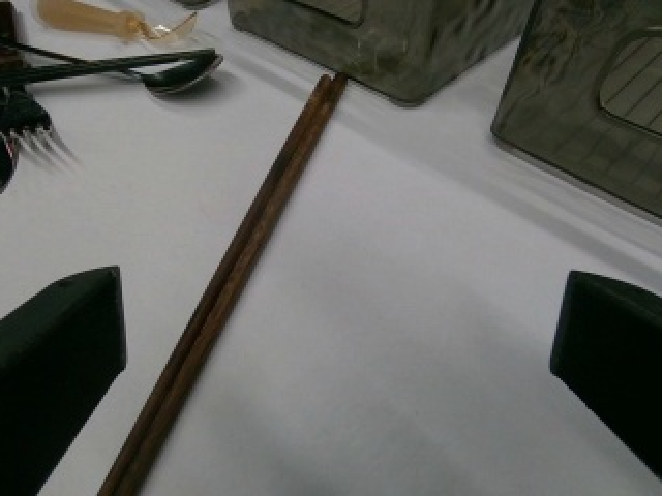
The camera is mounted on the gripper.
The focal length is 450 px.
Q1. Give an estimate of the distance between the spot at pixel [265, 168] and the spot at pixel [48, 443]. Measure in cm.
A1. 15.4 cm

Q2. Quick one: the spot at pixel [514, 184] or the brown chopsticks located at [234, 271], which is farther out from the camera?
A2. The spot at pixel [514, 184]

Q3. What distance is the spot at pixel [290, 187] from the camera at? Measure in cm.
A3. 19.2 cm

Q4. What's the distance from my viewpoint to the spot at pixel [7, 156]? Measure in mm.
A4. 208 mm

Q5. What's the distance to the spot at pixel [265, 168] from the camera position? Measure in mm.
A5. 202 mm

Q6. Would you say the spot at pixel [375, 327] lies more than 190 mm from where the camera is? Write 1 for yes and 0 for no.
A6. 0

